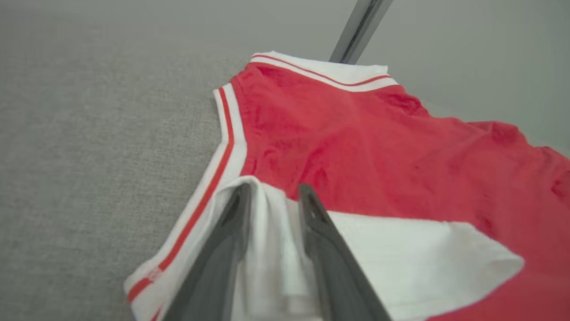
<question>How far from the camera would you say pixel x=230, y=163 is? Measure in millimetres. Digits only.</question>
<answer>140</answer>
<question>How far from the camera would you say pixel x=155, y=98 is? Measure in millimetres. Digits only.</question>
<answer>161</answer>
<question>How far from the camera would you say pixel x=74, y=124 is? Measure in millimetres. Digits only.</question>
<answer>128</answer>
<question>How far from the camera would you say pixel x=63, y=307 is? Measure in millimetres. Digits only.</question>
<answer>77</answer>
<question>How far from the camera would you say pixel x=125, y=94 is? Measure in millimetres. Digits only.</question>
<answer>155</answer>
